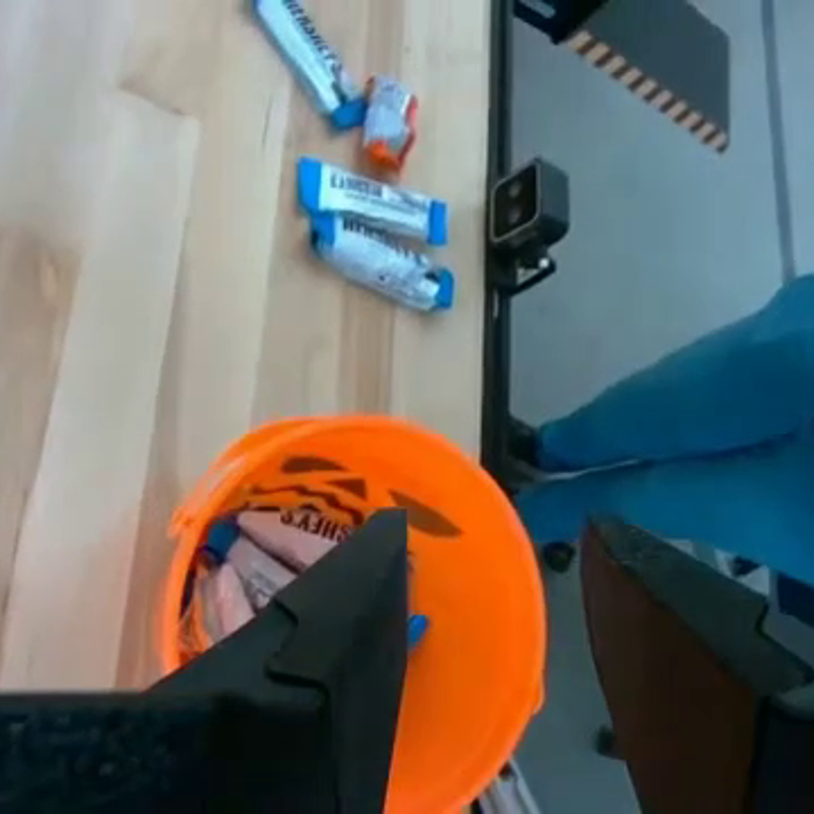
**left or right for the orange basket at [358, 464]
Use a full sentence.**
In the photo, the orange basket is found to the left of the gripper.

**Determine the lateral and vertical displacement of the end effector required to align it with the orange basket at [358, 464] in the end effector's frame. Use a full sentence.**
To line the gripper up with the orange basket at [358, 464] in its own frame, it should move 4.2 centimeters left and 7.2 centimeters down.

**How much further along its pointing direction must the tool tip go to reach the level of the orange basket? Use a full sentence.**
Counting only the direction the gripper points, the orange basket is ahead of the jaw tips by 19.1 centimeters.

